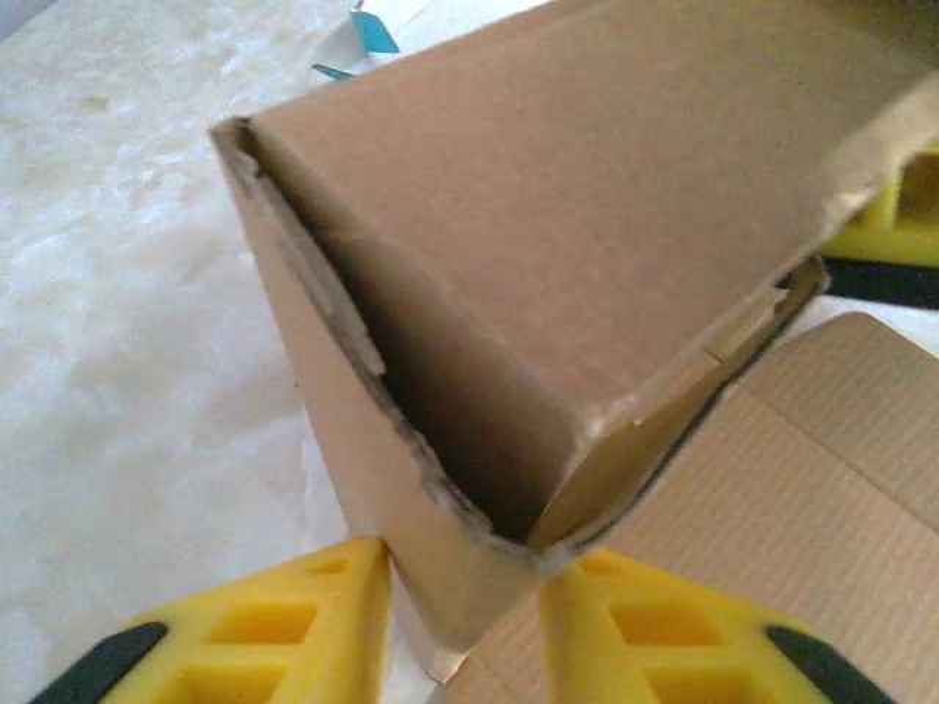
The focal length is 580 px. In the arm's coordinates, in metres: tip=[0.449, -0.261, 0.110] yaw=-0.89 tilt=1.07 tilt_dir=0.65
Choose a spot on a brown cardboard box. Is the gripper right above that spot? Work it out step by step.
Brown cardboard box: at (523, 233)
Spot straight below the gripper: (464, 567)
Gap right in the picture: about 0.002 m
Gap up in the picture: about 0.011 m
Picture right, in the arm's axes = (cos(yaw), sin(yaw)) = (cos(-0.89), sin(-0.89)) = (0.629, -0.777)
Picture up, in the arm's axes = (-sin(yaw), cos(yaw)) = (0.777, 0.629)
Move = gap right * picture right + gap up * picture up = 0.002 * (0.629, -0.777) + 0.011 * (0.777, 0.629) = (0.010, 0.005) m
Target = tip + move = (0.449, -0.261) + (0.010, 0.005) = (0.459, -0.256) m
Length of the move = sqrt(0.010^2 + 0.005^2) = 0.011 m
Lined up (within 0.02 m)? 0.011 < 0.02, so yes
